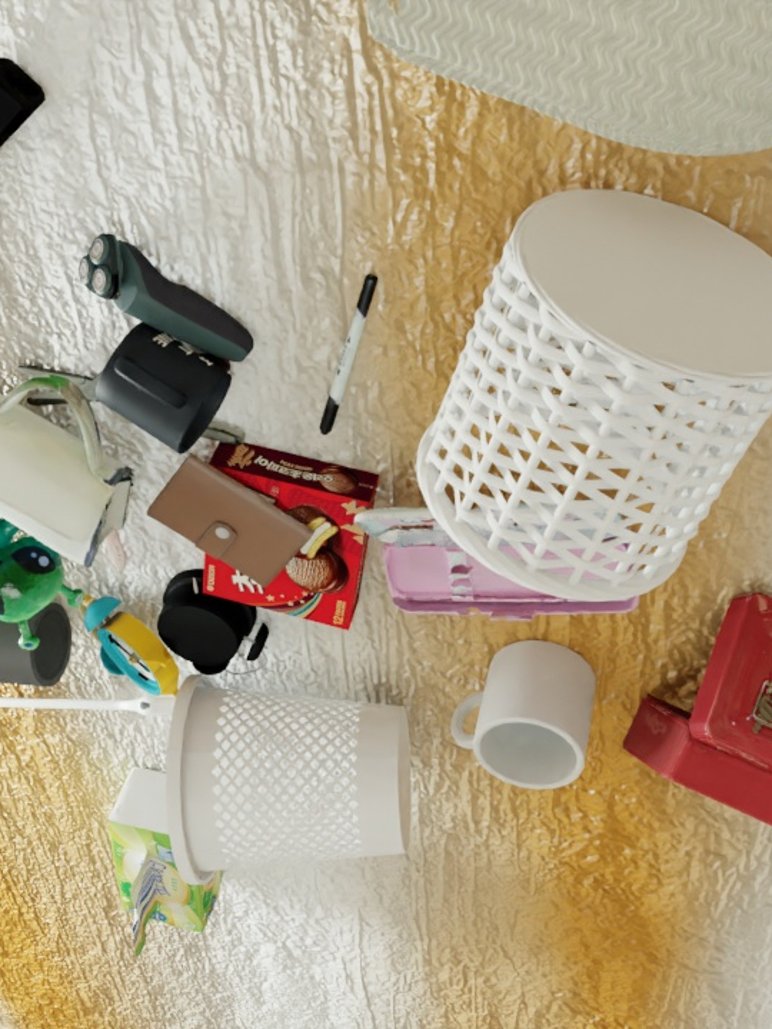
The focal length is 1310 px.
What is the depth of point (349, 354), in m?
0.974
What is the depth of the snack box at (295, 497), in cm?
110.4
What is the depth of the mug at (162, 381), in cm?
97.6
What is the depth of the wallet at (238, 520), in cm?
107.7
